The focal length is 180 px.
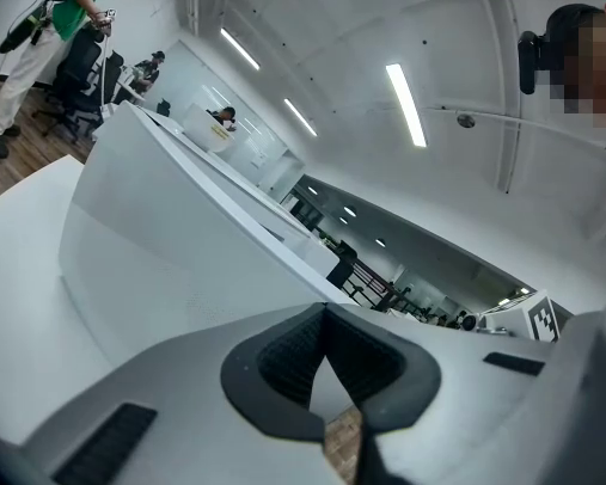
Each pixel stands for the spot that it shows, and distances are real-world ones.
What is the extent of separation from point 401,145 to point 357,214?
8.241ft

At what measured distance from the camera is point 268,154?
4895 millimetres

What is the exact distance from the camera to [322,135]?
4.860 metres

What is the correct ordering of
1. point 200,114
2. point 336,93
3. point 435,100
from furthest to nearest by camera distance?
1. point 336,93
2. point 435,100
3. point 200,114

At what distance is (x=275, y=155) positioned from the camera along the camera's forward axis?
5.000 meters

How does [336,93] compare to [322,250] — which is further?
[336,93]

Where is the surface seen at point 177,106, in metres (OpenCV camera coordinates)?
(-3.297, -3.248, 3.333)

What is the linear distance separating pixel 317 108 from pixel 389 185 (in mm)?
3167

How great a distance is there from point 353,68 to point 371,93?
612mm

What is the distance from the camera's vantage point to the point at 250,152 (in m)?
4.673

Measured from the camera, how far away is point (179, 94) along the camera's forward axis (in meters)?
3.210

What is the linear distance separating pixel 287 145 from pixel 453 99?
14.101 feet

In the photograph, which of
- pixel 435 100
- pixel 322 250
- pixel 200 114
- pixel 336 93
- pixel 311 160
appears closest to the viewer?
pixel 200 114

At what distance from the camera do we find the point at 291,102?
353.9 centimetres

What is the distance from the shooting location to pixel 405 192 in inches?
126.25

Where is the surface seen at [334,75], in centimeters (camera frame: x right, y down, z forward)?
(58.3, -353.8, 282.8)

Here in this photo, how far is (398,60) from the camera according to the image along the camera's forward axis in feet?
5.245

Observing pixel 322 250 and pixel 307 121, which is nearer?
pixel 322 250

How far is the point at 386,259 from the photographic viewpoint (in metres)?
5.929

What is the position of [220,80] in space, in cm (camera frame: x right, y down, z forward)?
(-233.1, -413.9, 345.0)

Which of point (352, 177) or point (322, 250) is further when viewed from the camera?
point (352, 177)

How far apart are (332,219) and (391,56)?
14.967 feet

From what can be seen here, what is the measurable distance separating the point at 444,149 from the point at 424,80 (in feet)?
4.466
